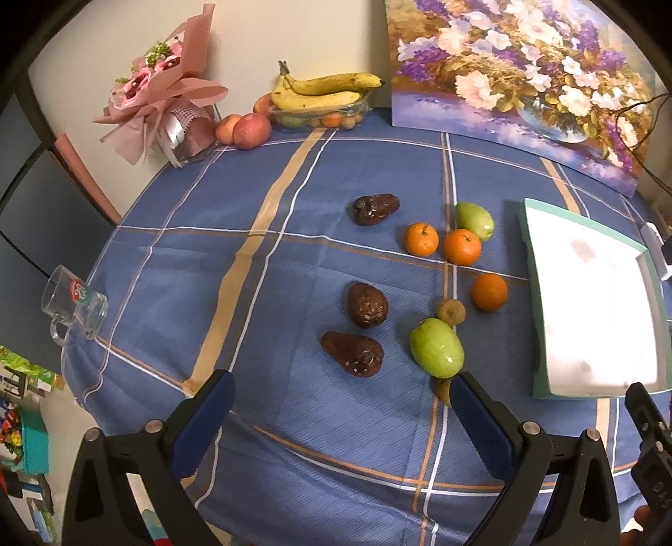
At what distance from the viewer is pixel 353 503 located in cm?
15.7

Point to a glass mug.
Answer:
(73, 303)

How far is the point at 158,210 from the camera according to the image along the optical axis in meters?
0.379

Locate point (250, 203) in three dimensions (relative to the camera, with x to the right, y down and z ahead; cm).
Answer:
(-12.4, -12.8, 32.9)

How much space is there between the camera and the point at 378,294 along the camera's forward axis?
217 millimetres

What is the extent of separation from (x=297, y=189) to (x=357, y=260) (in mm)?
145

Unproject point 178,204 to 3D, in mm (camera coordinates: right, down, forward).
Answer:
(-285, -160, 372)

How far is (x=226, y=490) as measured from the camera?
0.552 feet

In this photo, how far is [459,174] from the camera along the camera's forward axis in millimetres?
304

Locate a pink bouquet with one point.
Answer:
(164, 100)

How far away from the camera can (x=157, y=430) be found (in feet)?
0.189

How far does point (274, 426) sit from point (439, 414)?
0.139 m

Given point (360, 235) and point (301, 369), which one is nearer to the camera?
point (301, 369)

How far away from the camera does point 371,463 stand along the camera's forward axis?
6.82 inches

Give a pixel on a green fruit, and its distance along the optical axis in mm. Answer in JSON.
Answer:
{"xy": [437, 346], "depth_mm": 181}

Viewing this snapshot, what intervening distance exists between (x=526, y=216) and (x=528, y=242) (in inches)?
1.29

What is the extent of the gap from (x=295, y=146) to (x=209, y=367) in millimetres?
370

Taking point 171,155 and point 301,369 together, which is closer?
point 301,369

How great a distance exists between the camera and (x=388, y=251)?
263mm

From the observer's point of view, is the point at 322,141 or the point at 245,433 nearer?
the point at 245,433

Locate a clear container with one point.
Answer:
[313,119]
